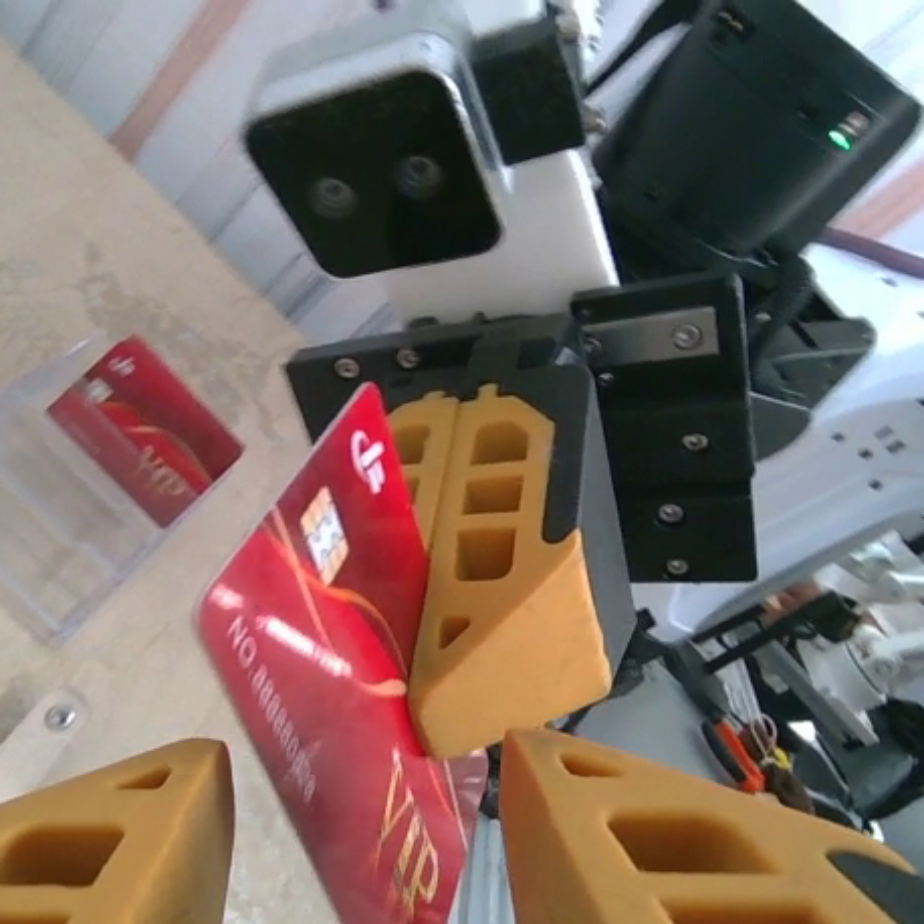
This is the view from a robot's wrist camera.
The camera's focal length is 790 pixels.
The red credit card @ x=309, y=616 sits 10 centimeters from the camera.
